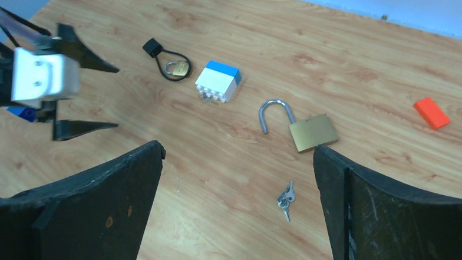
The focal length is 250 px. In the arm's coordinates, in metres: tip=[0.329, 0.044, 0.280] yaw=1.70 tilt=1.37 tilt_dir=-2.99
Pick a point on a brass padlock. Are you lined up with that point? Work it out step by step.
Brass padlock: at (313, 130)
Going straight down, the gripper lands at: (265, 211)
Gap right in the image ≈ 0.083 m
Gap up in the image ≈ 0.121 m
Image right, in the arm's axes = (cos(yaw), sin(yaw)) = (cos(1.70), sin(1.70)) = (-0.129, 0.992)
Image up, in the arm's axes = (-sin(yaw), cos(yaw)) = (-0.992, -0.129)
Move = gap right · image right + gap up · image up = 0.083 · (-0.129, 0.992) + 0.121 · (-0.992, -0.129) = (-0.131, 0.067) m
Target = tip + move = (0.329, 0.044) + (-0.131, 0.067) = (0.198, 0.111) m
Distance to move = √((-0.131)² + 0.067²) = 0.147 m
Lined up (within 0.02 m)? 0.147 ≥ 0.02, so no
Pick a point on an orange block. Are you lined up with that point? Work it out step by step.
Orange block: at (432, 115)
Going straight down, the gripper lands at: (265, 211)
Gap right in the image ≈ 0.272 m
Gap up in the image ≈ 0.136 m
Image right, in the arm's axes = (cos(yaw), sin(yaw)) = (cos(1.70), sin(1.70)) = (-0.129, 0.992)
Image up, in the arm's axes = (-sin(yaw), cos(yaw)) = (-0.992, -0.129)
Move = gap right · image right + gap up · image up = 0.272 · (-0.129, 0.992) + 0.136 · (-0.992, -0.129) = (-0.170, 0.252) m
Target = tip + move = (0.329, 0.044) + (-0.170, 0.252) = (0.159, 0.296) m
Distance to move = √((-0.170)² + 0.252²) = 0.304 m
Lined up (within 0.02 m)? 0.304 ≥ 0.02, so no
